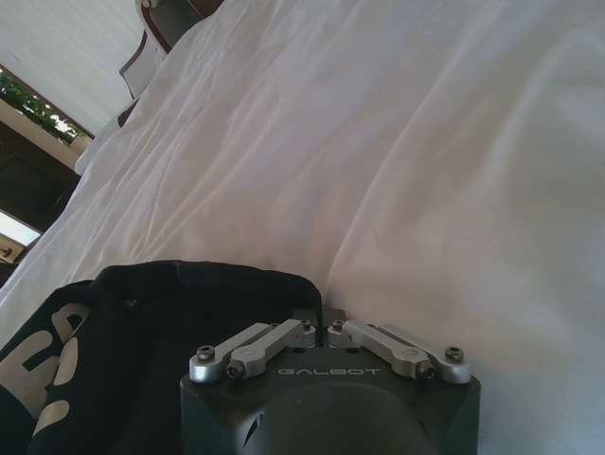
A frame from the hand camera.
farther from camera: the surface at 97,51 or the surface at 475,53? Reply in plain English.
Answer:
The surface at 97,51 is farther.
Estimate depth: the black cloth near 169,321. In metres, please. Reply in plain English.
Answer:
The black cloth near 169,321 sits about 0.246 m away.
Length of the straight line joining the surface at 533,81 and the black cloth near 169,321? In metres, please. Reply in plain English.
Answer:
My estimate is 0.255 m.
